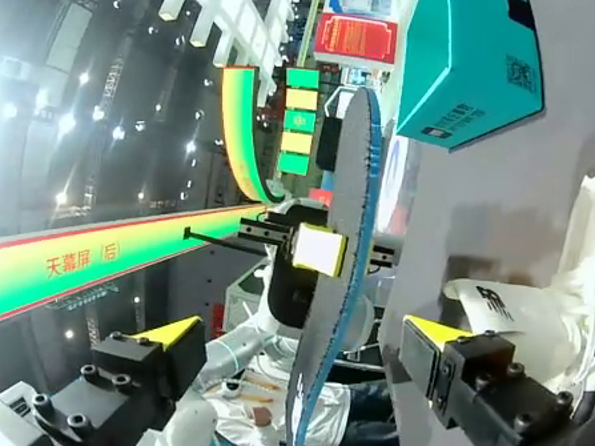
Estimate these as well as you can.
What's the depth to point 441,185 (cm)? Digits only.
62.1
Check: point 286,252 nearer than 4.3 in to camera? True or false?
False.
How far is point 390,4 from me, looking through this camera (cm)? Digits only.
551.2
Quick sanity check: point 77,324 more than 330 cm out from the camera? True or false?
True.
